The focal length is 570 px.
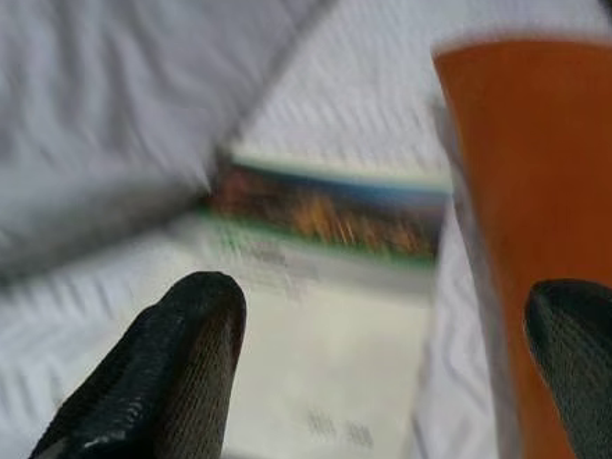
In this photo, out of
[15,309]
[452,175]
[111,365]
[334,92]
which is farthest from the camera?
[334,92]

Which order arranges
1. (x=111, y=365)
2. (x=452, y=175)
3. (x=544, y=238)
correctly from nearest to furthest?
(x=111, y=365) → (x=544, y=238) → (x=452, y=175)

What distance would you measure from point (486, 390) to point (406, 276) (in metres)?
0.104

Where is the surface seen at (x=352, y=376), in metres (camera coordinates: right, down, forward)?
(0.030, 0.094, 0.353)

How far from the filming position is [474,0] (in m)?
0.851

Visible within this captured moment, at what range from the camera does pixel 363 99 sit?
62.3 cm

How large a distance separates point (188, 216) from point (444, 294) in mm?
210

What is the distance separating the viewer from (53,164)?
0.454 metres

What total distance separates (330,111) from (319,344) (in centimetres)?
30.4

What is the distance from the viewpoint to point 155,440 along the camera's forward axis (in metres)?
0.061

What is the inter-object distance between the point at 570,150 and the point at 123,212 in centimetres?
31.7

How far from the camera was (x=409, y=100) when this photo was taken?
2.043 feet

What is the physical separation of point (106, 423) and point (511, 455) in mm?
314

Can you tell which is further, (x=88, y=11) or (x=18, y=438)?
(x=88, y=11)

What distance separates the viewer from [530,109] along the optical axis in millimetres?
424

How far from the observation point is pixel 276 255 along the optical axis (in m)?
0.429

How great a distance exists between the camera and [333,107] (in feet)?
1.988

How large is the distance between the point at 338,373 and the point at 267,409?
5.0 centimetres

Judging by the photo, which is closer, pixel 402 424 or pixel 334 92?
pixel 402 424

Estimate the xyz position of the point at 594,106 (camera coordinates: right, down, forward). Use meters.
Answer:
(0.217, -0.093, 0.409)

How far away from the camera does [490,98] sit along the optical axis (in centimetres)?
45.6

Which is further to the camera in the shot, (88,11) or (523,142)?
(88,11)

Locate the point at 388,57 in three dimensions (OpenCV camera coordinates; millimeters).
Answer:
(104, -213, 704)
